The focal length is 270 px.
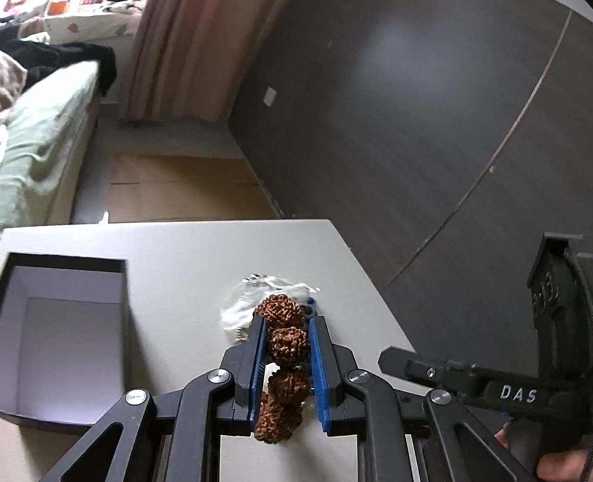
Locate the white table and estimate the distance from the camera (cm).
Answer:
[178, 256], 25.3 cm

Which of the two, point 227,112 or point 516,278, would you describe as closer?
point 516,278

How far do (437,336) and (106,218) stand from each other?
3.472ft

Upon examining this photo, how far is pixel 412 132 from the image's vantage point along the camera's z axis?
631 millimetres

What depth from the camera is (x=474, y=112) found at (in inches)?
19.06

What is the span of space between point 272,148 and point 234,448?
1.179 m

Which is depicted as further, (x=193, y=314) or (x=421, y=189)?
(x=421, y=189)

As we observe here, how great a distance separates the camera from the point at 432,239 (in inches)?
23.87

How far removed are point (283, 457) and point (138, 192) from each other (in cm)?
101.3

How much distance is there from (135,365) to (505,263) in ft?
2.109

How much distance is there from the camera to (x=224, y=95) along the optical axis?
136.5 cm

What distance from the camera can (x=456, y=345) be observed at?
1.778ft

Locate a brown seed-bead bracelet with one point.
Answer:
[285,345]

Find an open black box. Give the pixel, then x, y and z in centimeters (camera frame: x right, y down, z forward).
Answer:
[59,336], at (-18.3, 7.1, 13.9)

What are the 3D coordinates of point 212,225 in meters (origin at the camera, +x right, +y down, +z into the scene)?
(-0.097, -0.018, 0.304)

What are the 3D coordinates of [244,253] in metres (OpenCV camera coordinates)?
(-0.057, 0.014, 0.293)

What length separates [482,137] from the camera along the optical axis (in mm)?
478

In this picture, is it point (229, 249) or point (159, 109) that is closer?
point (229, 249)

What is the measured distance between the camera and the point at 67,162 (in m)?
0.493

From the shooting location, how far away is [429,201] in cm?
60.9
